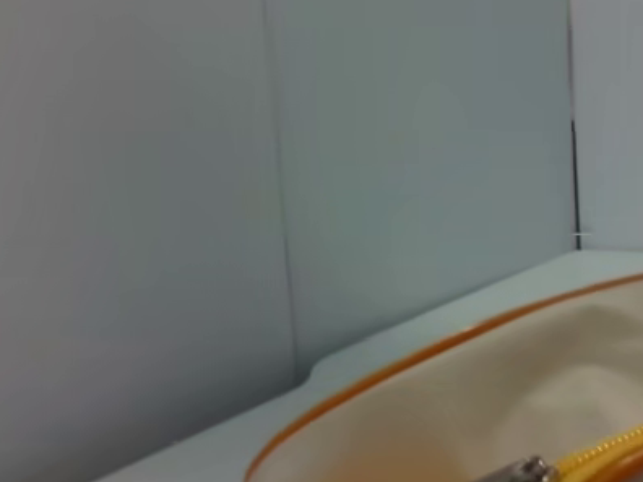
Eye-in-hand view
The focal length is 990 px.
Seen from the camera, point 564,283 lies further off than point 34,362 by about thirty-five centimetres.
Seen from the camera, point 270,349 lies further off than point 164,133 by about eight centimetres.
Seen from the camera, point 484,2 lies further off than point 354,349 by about twelve centimetres.
